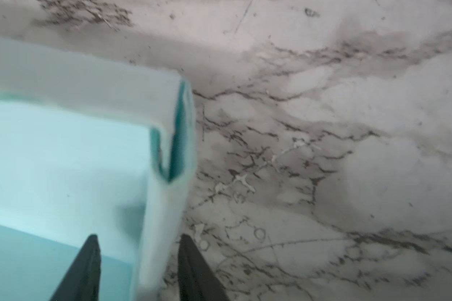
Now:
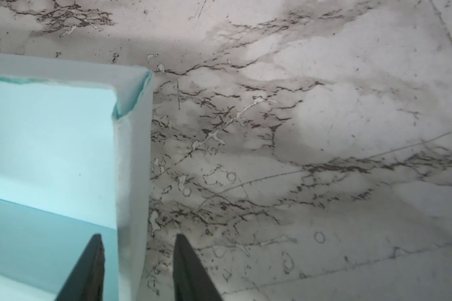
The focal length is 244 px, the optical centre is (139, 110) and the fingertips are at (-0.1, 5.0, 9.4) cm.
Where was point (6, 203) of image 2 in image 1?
out of view
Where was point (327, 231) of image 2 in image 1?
out of view
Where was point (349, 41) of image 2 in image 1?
[413, 88]
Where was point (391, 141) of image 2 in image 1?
out of view
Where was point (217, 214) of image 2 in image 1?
[239, 279]
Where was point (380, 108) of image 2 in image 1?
[444, 175]
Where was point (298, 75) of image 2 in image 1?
[349, 120]
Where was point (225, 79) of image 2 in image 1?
[261, 112]
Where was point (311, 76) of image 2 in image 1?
[365, 124]
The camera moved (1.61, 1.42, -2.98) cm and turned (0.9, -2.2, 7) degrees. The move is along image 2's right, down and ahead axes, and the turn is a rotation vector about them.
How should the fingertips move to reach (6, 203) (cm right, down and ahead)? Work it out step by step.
Match in image 1: out of view, so can't triangulate
Depth ~ 15.9 cm
Right of the camera ~ -8.7 cm
Down from the camera ~ 5.7 cm
From the fingertips = (right, down, depth) - fingertips = (-8.7, 5.7, 15.9) - (-0.1, 5.0, 9.4) = (-8.6, 0.7, 6.5) cm
Between the fingers? no
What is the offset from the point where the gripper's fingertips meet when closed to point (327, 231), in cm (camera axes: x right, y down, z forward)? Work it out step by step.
Match in image 1: out of view, so can't triangulate
Depth ~ 13.5 cm
Right of the camera ~ 10.4 cm
Down from the camera ~ 6.3 cm
From the fingertips = (right, down, depth) - fingertips = (10.4, 6.3, 13.5) - (-0.1, 5.0, 9.4) = (10.5, 1.3, 4.1) cm
Between the fingers? no
